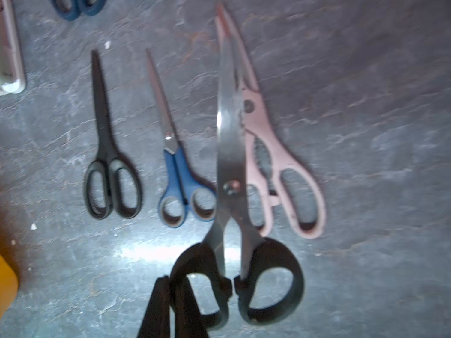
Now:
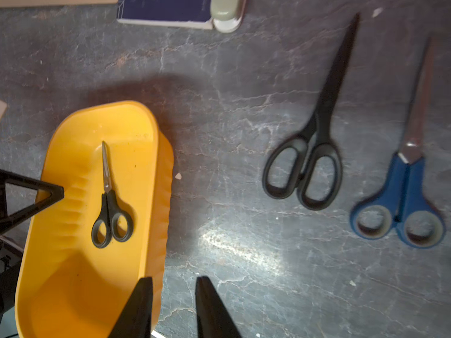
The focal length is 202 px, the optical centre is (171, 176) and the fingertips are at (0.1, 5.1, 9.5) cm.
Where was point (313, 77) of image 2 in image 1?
[90, 107]
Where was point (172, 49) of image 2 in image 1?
out of view
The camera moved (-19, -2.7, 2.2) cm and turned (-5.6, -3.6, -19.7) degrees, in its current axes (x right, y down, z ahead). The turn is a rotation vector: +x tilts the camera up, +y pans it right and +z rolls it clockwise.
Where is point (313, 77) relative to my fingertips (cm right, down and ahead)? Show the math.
Match in image 1: (90, 107)
Lens distortion: small
Corrected for the turn = (90, 107) rotated by (5.6, 3.6, 19.7) degrees = (133, 64)
Disparity in x = 133 − 313 = -180 px
Pixels from centre = 133 − 171 = -38 px
Depth = (focal length × move right − pixels from centre × move ahead) / disparity = (202 × (-19) − (-38) × 2.2) / (-180) = (-3838 − (-83.6)) / (-180) = -3754.4 / (-180) = 20.9 cm
Right of the camera ≈ 14.8 cm
Down from the camera ≈ -9.6 cm
Offset = (right, down, depth) − fingertips = (14.8, -9.6, 20.9) − (0.1, 5.1, 9.5) = (14.7, -14.7, 11.4) cm
Between the fingers? no
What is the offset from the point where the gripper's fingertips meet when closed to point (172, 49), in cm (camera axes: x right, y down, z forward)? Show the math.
Match in image 1: out of view, so can't triangulate
Estimated depth ≈ 25.5 cm
Right of the camera ≈ 0.2 cm
Down from the camera ≈ -15.0 cm
Offset = (right, down, depth) − fingertips = (0.2, -15.0, 25.5) − (0.1, 5.1, 9.5) = (0.1, -20.1, 16.0) cm
Between the fingers? no
